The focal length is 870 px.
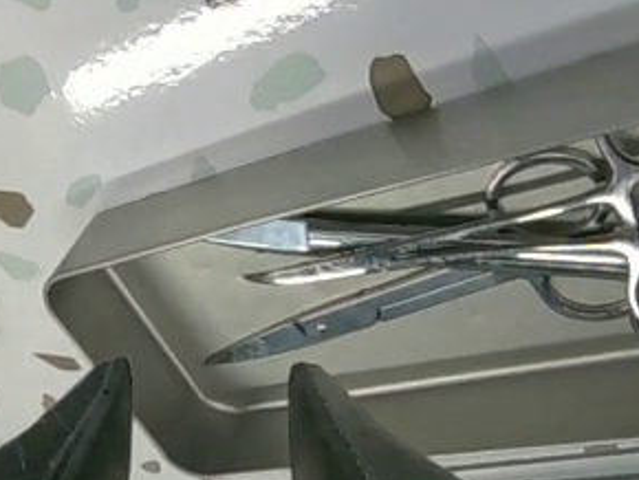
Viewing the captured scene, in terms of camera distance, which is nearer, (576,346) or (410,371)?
(576,346)

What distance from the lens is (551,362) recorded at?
24.9 centimetres

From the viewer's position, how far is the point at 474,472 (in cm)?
29.2

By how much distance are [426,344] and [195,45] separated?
10.9cm

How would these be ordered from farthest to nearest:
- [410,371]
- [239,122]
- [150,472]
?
[150,472] → [410,371] → [239,122]

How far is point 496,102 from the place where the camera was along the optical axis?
0.641 ft

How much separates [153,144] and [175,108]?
14 millimetres

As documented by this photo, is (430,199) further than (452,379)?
No

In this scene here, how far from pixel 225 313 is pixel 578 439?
10.6 cm

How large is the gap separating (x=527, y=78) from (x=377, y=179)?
0.129ft

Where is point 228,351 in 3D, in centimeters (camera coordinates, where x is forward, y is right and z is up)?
(27.7, -3.0, -3.6)

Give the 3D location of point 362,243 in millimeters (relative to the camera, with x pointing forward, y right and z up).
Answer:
(233, 11, -1)

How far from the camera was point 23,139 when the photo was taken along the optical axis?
240 mm

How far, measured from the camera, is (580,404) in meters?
0.24

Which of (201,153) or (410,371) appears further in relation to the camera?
(410,371)

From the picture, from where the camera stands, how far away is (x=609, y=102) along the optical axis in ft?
0.58

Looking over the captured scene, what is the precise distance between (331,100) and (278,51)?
1.7 cm

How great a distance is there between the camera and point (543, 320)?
0.789 ft

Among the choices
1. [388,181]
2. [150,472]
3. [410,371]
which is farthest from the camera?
[150,472]

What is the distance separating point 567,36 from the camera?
0.620ft

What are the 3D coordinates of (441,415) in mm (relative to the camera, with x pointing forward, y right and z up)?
(256, 35, -51)

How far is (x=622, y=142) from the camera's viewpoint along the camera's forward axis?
7.93 inches

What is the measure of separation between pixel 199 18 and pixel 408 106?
5.3 cm
